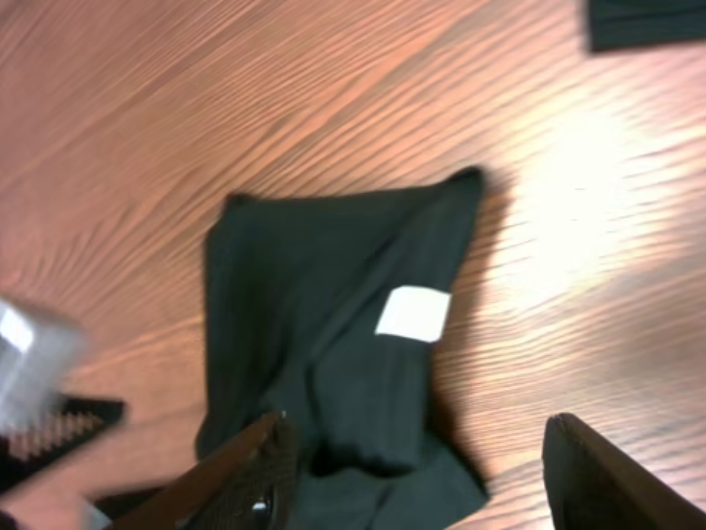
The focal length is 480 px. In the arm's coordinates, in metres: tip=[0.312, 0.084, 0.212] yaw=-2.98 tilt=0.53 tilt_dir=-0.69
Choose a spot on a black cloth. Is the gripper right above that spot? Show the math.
Black cloth: pixel (309, 256)
Spot straight below the gripper: (546, 306)
Error right in the image ~ -0.161 m
Error up in the image ~ 0.029 m
Image right, in the arm's axes = (cos(yaw), sin(yaw)) = (cos(-2.98), sin(-2.98)) = (-0.987, -0.161)
Image up, in the arm's axes = (-sin(yaw), cos(yaw)) = (0.161, -0.987)
Move = error right * image right + error up * image up = -0.161 * (-0.987, -0.161) + 0.029 * (0.161, -0.987) = (0.164, -0.003) m
Target = tip + move = (0.312, 0.084) + (0.164, -0.003) = (0.476, 0.081) m
Length of the move = sqrt(0.164**2 + (-0.003)**2) = 0.164 m
Lined up (within 0.02 m)? 0.164 >= 0.02, so no
